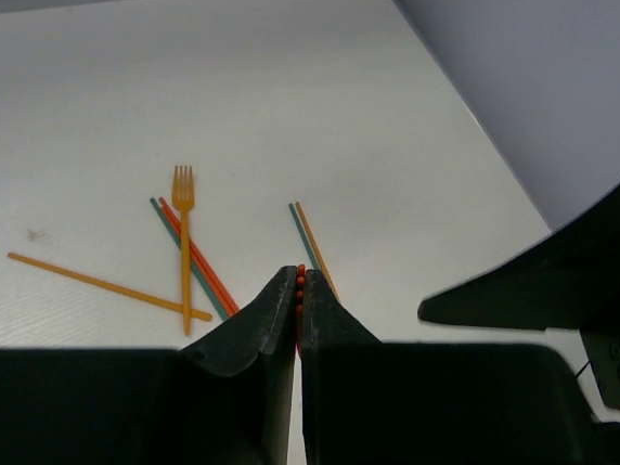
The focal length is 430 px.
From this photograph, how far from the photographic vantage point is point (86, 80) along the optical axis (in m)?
0.46

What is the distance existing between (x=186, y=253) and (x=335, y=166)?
0.22 meters

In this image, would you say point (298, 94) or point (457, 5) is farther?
point (457, 5)

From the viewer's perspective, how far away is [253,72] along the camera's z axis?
0.55m

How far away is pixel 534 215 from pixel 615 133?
0.15 meters

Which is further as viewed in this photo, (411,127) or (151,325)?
(411,127)

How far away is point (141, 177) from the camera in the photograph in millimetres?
445

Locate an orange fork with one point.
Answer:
(183, 239)

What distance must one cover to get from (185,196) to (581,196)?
0.57 m

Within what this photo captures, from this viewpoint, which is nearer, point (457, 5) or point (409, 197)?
point (409, 197)

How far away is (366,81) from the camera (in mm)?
613

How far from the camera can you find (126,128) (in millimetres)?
459

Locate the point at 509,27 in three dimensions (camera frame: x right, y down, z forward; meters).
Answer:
(0.298, -0.305, 0.617)

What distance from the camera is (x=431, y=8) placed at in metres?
0.71

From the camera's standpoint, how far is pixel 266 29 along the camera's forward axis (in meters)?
0.58

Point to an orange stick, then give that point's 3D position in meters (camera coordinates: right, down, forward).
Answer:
(94, 282), at (-0.198, 0.046, 0.391)

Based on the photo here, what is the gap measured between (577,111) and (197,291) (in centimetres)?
56.7

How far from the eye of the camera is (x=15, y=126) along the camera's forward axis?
41.9 centimetres

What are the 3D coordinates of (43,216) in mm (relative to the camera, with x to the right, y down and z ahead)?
(-250, -15, 399)
